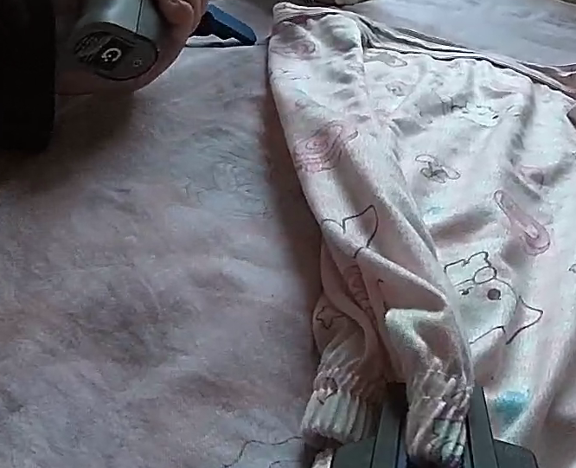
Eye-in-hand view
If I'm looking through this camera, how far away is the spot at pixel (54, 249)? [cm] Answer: It's 16.8 centimeters away.
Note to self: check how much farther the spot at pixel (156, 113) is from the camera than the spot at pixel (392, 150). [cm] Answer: The gap is 4.2 centimeters.
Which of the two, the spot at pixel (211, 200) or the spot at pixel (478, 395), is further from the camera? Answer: The spot at pixel (211, 200) is the more distant one.
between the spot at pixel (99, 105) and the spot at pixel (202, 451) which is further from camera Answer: The spot at pixel (99, 105) is farther.
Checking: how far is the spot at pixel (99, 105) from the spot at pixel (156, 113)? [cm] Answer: About 3.2 centimeters.
